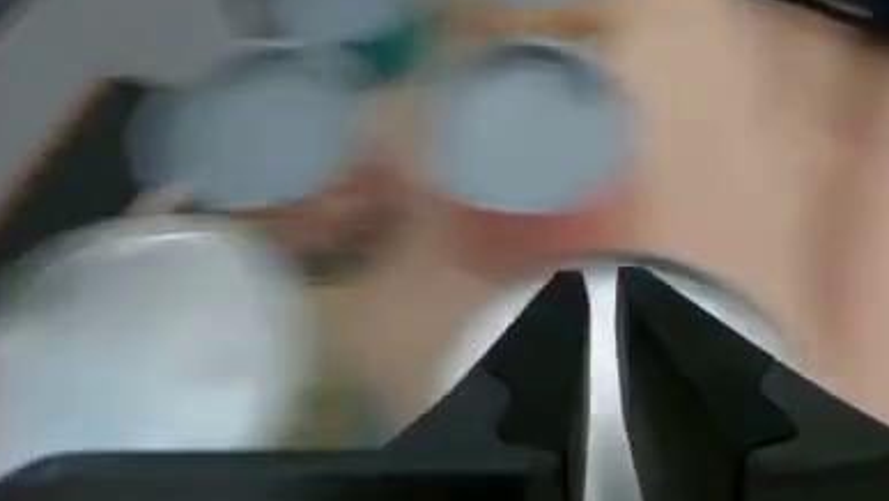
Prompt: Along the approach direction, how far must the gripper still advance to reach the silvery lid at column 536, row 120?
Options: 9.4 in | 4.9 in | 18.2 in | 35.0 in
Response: 4.9 in

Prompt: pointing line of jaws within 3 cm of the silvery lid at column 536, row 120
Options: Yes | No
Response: Yes

